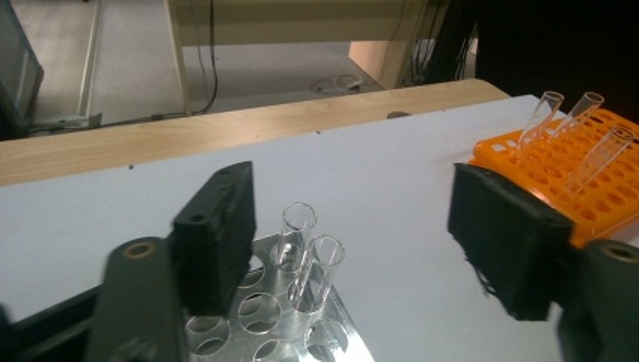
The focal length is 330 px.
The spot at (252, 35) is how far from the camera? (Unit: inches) 55 inches
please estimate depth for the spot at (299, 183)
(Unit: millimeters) 321 millimeters
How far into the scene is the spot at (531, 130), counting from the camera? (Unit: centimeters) 29 centimeters
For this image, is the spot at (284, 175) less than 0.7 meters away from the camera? Yes
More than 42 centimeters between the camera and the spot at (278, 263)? No
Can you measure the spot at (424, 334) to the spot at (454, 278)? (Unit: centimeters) 6 centimeters
